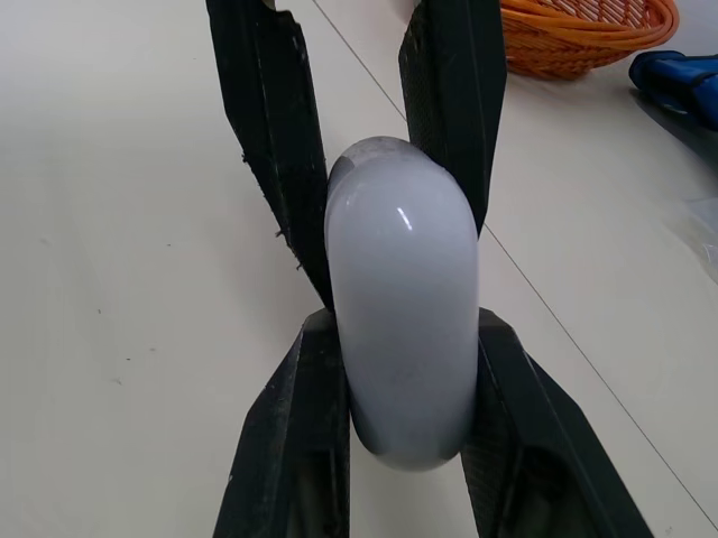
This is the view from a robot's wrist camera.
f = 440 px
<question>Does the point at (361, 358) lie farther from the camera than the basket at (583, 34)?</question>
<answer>No</answer>
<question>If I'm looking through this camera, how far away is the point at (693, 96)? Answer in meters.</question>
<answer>Approx. 0.386m</answer>
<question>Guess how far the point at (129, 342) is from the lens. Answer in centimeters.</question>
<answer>Approx. 17.8cm</answer>
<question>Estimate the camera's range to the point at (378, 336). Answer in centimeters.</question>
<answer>Approx. 6.2cm</answer>
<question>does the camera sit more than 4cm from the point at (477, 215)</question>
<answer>Yes</answer>
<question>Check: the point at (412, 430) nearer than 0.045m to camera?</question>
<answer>No</answer>
